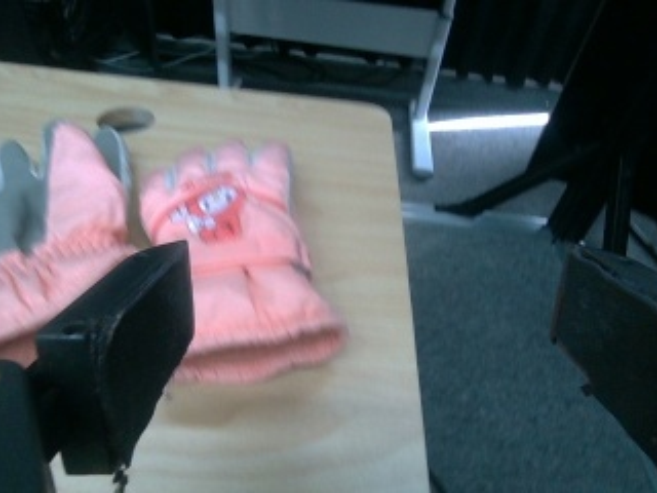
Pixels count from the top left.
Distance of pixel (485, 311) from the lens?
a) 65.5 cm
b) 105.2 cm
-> b
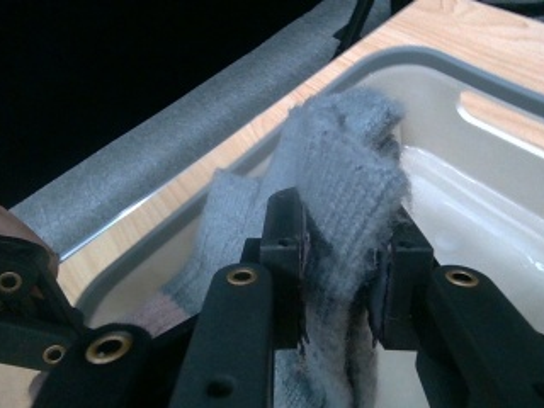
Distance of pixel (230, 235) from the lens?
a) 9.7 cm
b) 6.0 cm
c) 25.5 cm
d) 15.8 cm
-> d
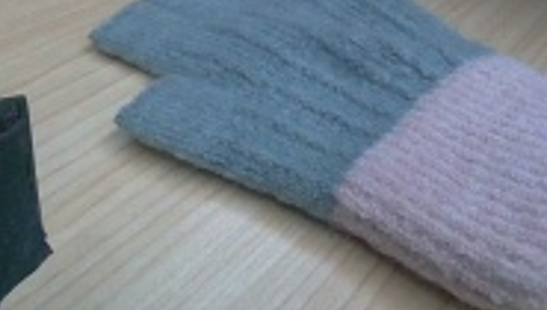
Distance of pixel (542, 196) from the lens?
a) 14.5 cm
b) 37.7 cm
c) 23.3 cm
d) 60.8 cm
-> a
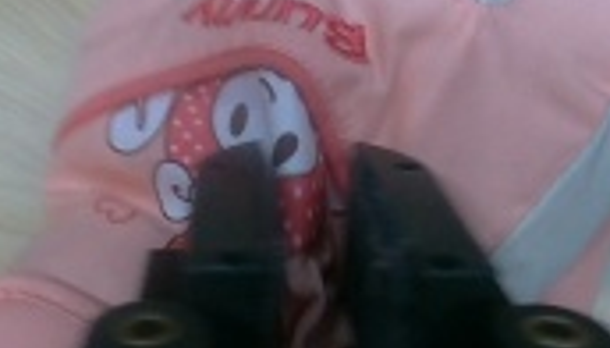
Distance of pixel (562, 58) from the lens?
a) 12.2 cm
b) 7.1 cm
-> a
